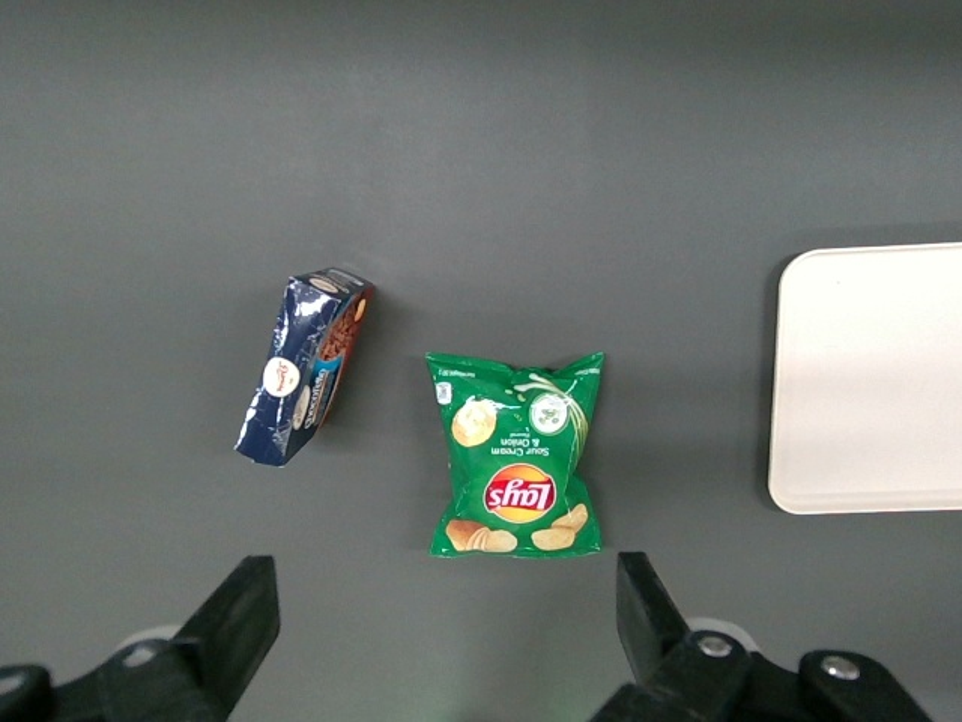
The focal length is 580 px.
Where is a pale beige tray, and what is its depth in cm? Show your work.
Pixel: (866, 406)
Edges: (865, 248), (865, 510)
Span in pixels = 510 - 248 = 262 px
True span ≈ 26.1 cm
Distance from the camera = focal length * true span / span in pixels = 580 * 26.1 / 262 = 57.8 cm
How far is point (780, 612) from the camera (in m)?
0.62
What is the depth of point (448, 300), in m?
0.55
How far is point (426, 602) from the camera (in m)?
0.62
